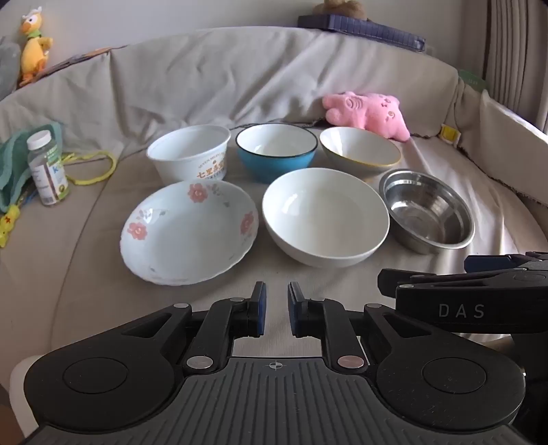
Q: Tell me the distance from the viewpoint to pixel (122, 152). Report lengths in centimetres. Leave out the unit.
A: 60.4
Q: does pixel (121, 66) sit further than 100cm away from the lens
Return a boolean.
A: false
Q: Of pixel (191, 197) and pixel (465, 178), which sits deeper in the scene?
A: pixel (465, 178)
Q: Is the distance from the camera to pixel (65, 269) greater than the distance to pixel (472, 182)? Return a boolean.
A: false
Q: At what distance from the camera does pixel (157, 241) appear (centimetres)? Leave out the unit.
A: 33.7
